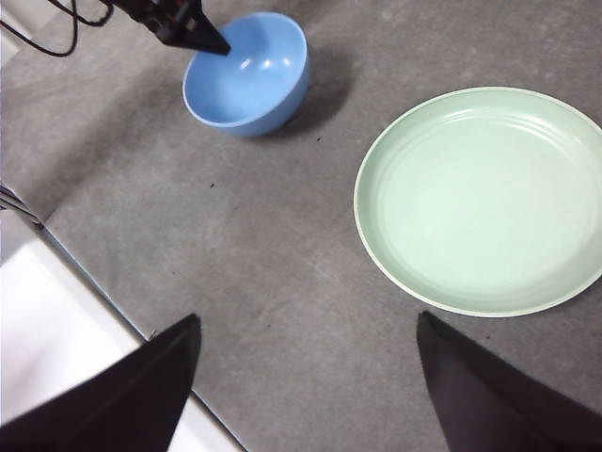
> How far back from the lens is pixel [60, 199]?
50.3 cm
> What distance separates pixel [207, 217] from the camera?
43.0 cm
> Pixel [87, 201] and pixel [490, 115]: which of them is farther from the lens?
pixel [87, 201]
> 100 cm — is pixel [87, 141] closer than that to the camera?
yep
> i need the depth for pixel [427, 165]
37.7 cm
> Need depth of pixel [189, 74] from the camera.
43.9 cm
